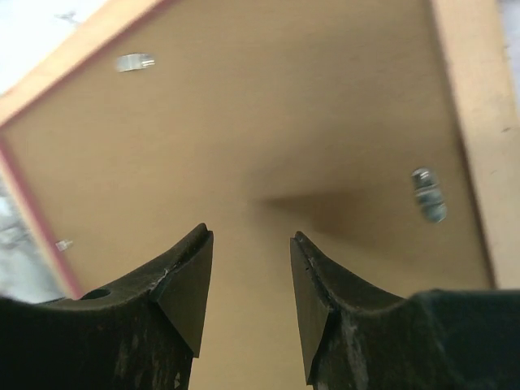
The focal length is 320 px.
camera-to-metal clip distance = 13.7 centimeters
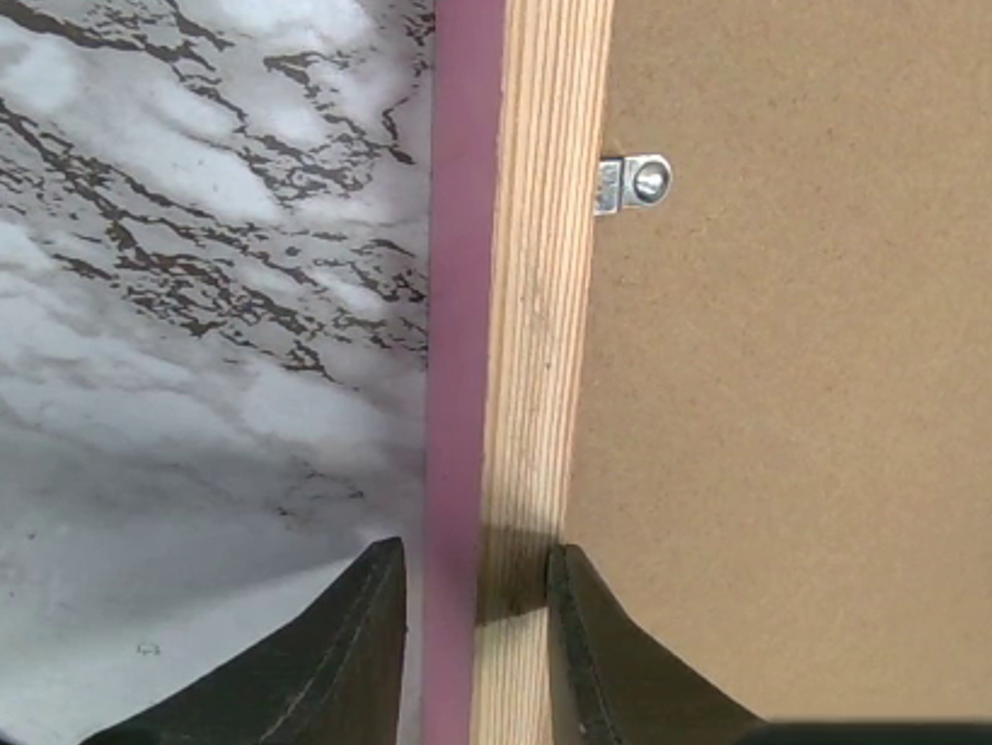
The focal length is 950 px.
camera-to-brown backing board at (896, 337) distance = 18.4 centimeters
